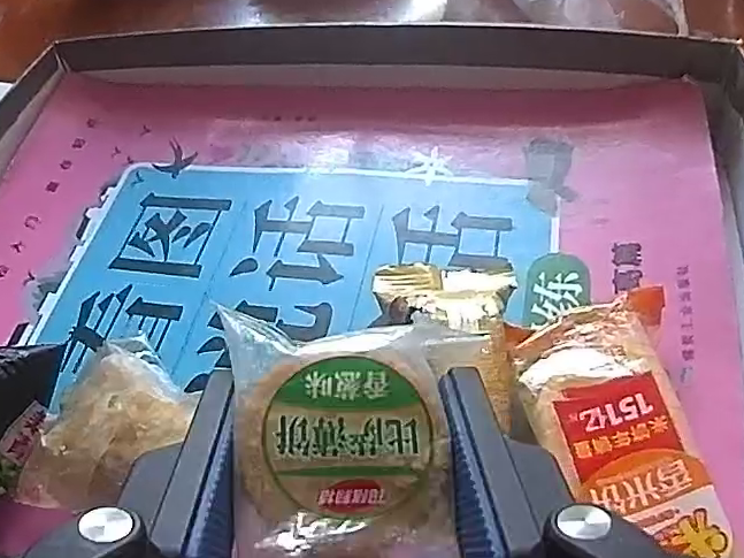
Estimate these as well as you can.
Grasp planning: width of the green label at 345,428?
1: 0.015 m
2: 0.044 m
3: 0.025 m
3: 0.025 m
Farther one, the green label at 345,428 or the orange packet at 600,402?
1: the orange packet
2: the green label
1: the orange packet
